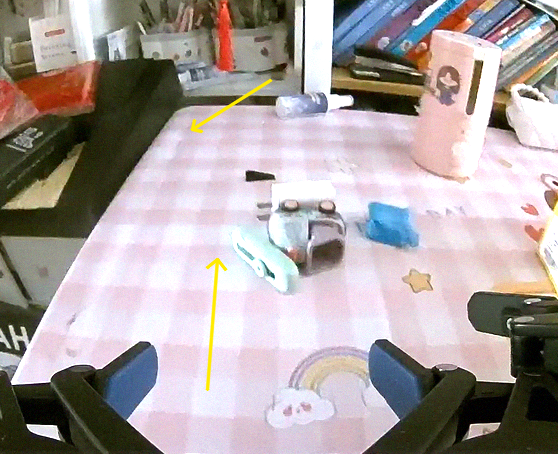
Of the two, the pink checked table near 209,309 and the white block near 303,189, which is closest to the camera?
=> The pink checked table is nearer the lens.
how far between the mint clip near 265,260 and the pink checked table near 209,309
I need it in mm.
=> I'd say 56 millimetres.
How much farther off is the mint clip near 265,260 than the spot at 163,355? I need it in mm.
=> Around 45 millimetres, I think.
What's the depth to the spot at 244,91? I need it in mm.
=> The depth is 674 millimetres.
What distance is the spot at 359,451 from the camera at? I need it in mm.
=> 206 millimetres, roughly.
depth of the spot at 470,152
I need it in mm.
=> It's roughly 432 millimetres from the lens.
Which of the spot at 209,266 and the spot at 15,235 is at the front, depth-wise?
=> Going with the spot at 209,266.
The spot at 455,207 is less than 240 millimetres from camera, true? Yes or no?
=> No.
